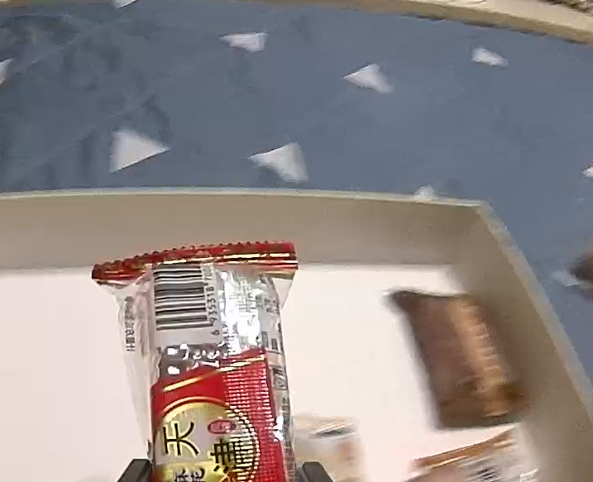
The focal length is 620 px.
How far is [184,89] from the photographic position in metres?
0.451

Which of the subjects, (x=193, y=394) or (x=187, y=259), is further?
(x=187, y=259)

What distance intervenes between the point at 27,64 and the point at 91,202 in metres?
0.224

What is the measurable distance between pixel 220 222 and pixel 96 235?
0.214 feet

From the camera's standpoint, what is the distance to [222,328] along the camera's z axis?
15.0cm

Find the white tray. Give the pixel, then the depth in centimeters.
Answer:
(195,223), 32.1 centimeters

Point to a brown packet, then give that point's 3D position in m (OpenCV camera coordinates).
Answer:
(461, 355), at (0.089, 0.059, 0.319)

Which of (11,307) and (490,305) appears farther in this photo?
(490,305)

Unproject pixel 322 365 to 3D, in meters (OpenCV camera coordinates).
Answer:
(0.014, 0.062, 0.308)

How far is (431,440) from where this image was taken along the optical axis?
0.289 meters

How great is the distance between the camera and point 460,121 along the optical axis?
0.502 metres

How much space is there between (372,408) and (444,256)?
123mm

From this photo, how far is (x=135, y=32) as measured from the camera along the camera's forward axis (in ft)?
1.653

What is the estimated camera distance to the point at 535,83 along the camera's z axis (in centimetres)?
58.4

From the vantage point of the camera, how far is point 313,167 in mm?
420

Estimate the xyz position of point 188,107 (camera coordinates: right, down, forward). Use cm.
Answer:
(-7.6, -9.8, 43.7)

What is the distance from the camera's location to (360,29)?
0.577 meters

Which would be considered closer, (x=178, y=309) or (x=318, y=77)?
(x=178, y=309)

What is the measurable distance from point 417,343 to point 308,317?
0.201 feet
